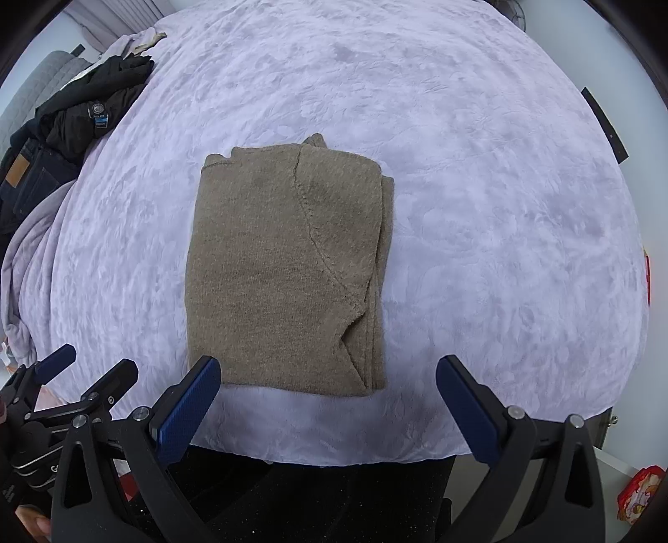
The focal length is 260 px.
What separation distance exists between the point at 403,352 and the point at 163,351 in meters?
0.287

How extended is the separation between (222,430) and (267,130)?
0.389 m

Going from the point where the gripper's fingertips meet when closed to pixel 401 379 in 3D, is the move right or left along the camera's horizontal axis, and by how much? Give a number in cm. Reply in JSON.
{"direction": "right", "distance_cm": 6.6}

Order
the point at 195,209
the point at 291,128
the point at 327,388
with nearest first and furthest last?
1. the point at 327,388
2. the point at 195,209
3. the point at 291,128

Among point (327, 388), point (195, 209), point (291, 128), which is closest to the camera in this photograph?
point (327, 388)

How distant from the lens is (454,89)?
10.23 inches

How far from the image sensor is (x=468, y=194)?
23.9 centimetres

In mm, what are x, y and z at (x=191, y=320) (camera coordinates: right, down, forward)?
(-133, 36, 221)

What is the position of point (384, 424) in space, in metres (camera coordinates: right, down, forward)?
(0.055, 0.139, 0.222)

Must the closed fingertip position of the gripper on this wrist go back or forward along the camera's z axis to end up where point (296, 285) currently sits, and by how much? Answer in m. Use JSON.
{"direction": "forward", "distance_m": 0.090}

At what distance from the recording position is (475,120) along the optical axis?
0.250 m

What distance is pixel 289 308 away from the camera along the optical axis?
0.720 feet

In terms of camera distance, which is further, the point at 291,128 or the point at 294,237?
the point at 291,128

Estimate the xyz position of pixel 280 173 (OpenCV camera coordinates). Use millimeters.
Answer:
(-47, -107, 231)

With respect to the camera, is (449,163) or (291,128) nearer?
(449,163)

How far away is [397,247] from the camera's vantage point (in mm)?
244

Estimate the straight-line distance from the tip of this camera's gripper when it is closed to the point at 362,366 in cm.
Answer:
8.7

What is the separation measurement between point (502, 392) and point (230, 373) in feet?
0.894

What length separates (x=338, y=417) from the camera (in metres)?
0.231

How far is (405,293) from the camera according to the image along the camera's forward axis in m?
0.235

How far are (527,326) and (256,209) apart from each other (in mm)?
299

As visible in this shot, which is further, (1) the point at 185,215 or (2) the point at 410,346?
(1) the point at 185,215

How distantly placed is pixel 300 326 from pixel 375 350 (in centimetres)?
6.8

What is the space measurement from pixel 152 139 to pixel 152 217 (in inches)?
7.44

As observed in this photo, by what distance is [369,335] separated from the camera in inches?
8.43

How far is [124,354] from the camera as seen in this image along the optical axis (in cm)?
28.3

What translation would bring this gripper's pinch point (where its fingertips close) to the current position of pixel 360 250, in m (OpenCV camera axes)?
(0.026, -0.065, 0.091)
